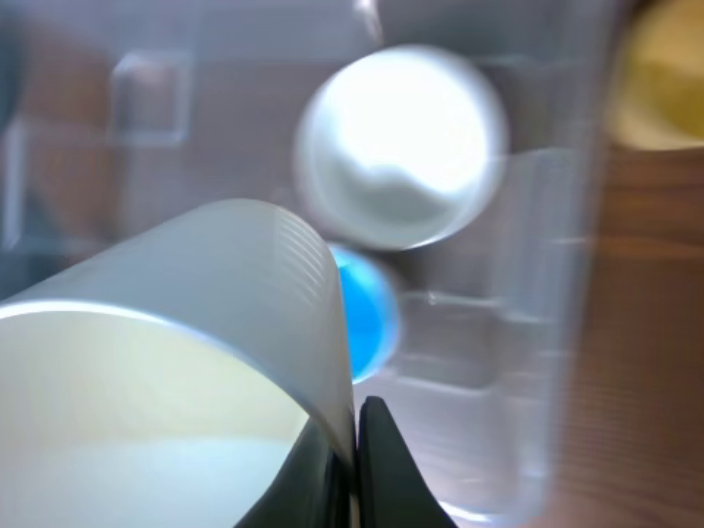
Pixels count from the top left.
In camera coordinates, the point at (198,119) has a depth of 39.8 cm.
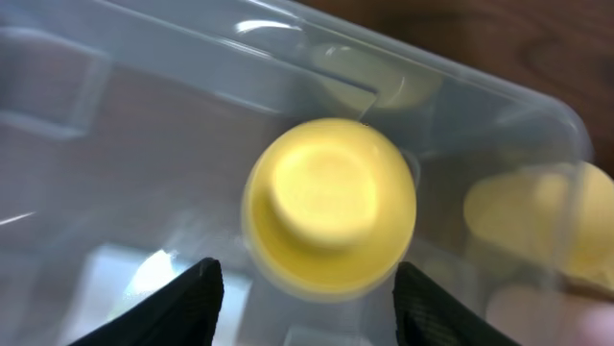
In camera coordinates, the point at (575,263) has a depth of 21.5 cm.
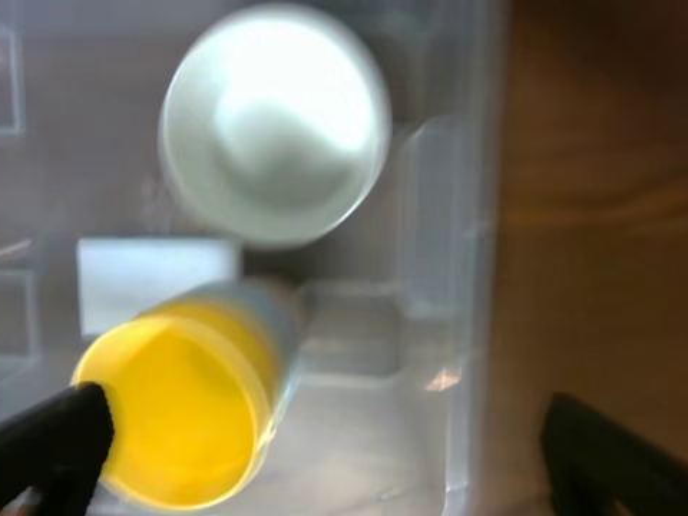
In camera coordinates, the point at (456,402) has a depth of 33.0 cm.
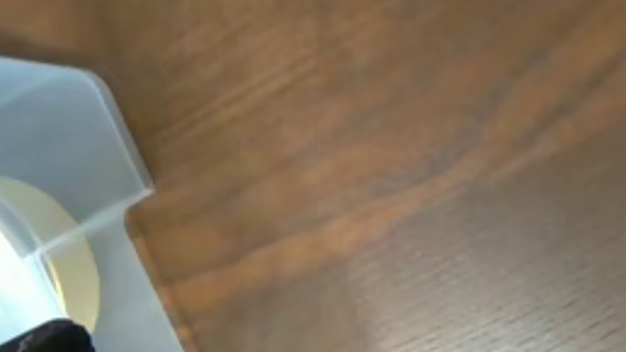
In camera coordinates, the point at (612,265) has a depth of 31.8 cm.
